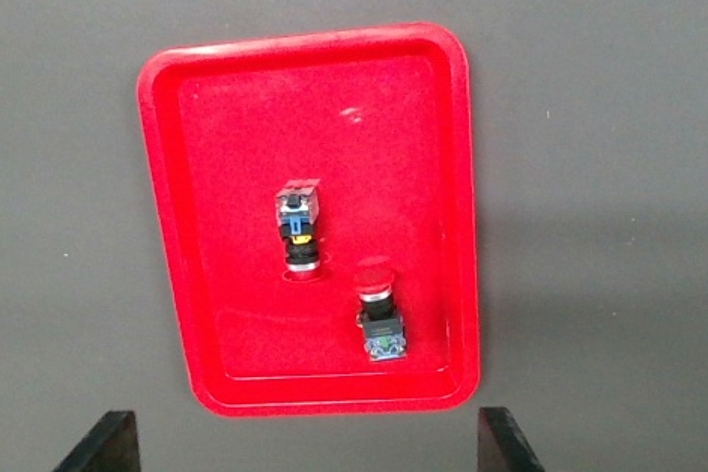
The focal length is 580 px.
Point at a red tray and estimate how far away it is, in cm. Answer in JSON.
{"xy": [361, 111], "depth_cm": 48.6}
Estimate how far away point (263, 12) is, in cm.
47.2
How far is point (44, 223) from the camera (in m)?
0.538
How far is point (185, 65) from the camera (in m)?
0.470
